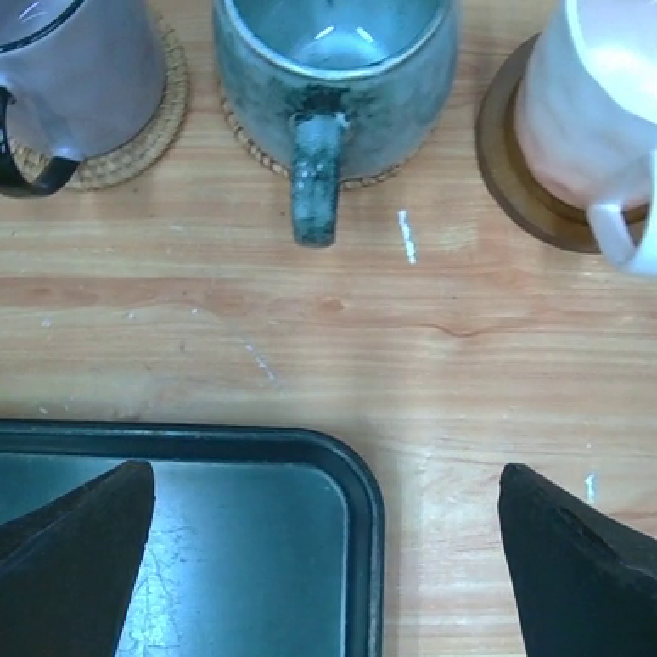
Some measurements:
closer_to_gripper the brown coaster at (x=116, y=167) or the grey cup at (x=335, y=78):
The grey cup.
